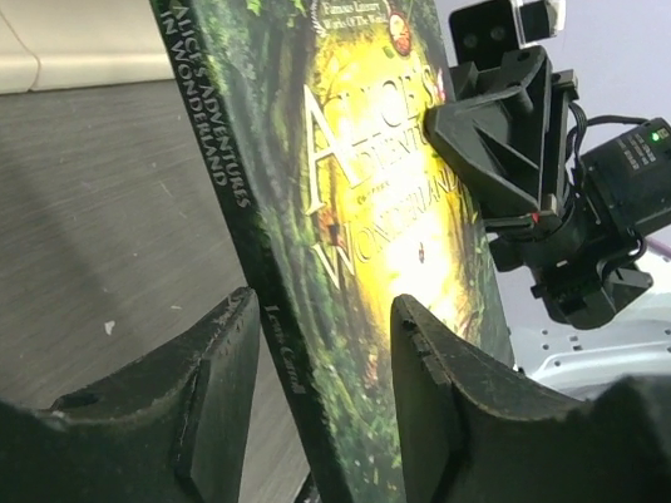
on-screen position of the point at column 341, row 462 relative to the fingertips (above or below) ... Below.
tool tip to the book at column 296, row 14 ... 83 millimeters.
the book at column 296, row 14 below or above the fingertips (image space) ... Above.
